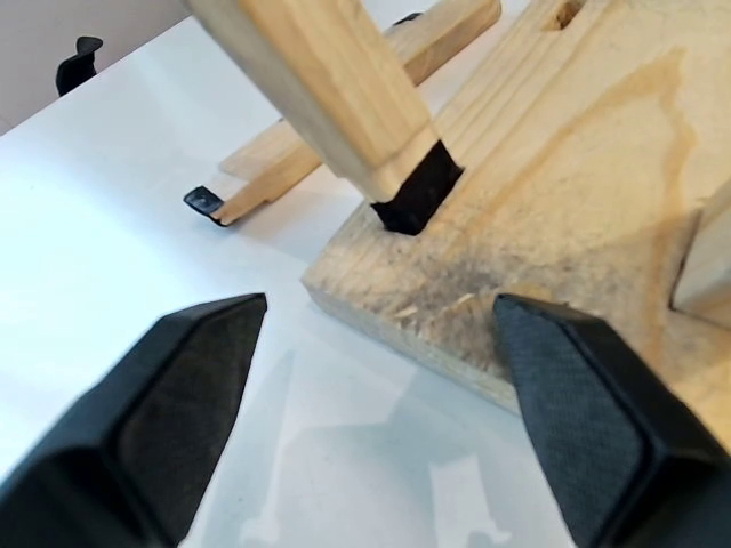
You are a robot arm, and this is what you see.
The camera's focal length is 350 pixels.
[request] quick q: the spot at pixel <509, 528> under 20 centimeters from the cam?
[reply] yes
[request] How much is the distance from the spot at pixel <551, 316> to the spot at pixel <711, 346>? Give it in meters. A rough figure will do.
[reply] That's roughly 0.05 meters.
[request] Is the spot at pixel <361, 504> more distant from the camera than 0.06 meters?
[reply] yes
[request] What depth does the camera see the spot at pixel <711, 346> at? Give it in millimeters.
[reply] The camera is 83 millimeters from the spot at pixel <711, 346>.
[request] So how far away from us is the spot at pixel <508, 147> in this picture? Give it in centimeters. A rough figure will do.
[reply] Roughly 13 centimeters from the viewpoint.
